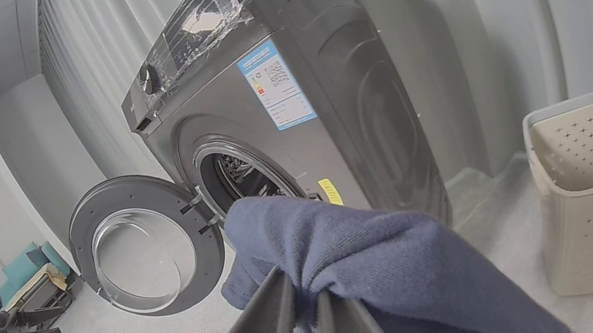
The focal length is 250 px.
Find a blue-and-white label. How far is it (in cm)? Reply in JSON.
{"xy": [267, 74], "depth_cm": 30.8}
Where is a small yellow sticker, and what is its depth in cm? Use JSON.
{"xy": [325, 185], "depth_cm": 36.6}
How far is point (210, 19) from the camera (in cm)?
29.3
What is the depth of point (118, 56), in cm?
138.9
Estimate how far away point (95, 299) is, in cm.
147.5
